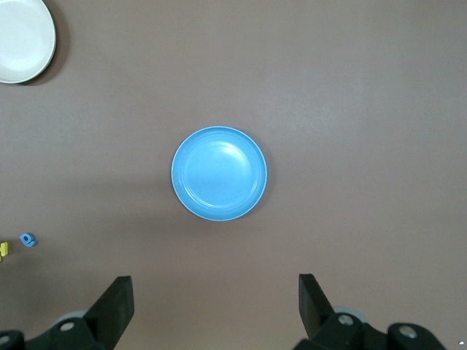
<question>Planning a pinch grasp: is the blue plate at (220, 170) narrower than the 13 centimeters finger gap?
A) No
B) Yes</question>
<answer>A) No</answer>
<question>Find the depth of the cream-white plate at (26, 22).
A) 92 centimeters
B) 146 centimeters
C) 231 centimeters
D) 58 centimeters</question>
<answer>D) 58 centimeters</answer>
